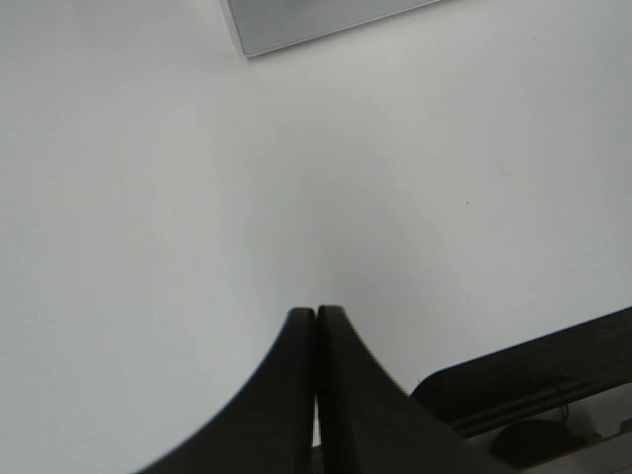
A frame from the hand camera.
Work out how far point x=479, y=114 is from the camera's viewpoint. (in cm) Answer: 43.6 centimeters
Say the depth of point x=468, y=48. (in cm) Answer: 45.1 centimeters
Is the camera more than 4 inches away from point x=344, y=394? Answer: no
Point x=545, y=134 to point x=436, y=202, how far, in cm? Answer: 11.5 centimeters
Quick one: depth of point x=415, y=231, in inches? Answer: 16.2 inches
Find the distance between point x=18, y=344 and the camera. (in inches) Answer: 15.6 inches
